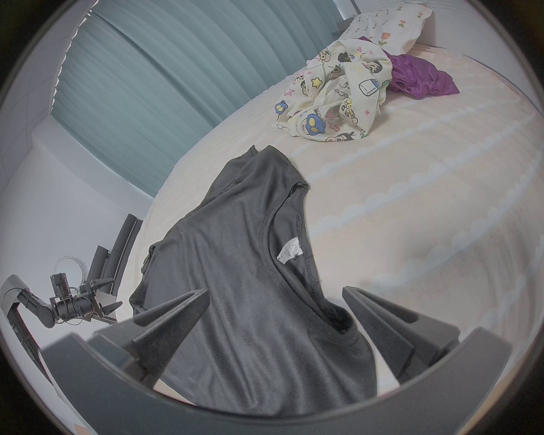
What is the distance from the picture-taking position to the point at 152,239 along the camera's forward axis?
51.0cm

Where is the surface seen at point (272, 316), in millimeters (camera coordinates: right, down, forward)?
(0, 98, 129)

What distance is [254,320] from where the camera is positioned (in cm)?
13.6

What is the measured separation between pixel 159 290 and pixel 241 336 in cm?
27.9

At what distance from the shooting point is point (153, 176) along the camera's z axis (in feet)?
5.80

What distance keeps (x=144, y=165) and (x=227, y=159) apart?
210.6 cm

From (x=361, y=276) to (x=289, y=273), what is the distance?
2.67 inches

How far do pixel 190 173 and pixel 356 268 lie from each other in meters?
0.73

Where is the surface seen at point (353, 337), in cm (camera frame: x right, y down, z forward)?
(6.3, 9.3, 8.5)

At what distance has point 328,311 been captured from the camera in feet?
0.35

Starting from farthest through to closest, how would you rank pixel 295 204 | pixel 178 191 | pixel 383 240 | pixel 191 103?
pixel 191 103 > pixel 178 191 > pixel 295 204 > pixel 383 240

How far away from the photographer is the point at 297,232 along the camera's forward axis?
0.546 feet

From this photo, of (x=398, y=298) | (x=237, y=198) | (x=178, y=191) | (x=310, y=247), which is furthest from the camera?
(x=178, y=191)

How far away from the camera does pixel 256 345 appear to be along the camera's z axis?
0.392 ft

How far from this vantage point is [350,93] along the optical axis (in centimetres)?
16.2

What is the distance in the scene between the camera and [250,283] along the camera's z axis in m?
0.16

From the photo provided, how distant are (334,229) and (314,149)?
14.7 centimetres

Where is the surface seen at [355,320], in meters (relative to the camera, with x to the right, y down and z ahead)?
(0.068, 0.083, 0.094)

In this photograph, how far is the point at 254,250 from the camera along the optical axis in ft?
0.59

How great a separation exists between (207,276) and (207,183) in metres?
0.30

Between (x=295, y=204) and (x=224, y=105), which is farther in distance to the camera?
(x=224, y=105)

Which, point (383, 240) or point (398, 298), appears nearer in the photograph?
point (398, 298)

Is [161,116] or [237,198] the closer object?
[237,198]
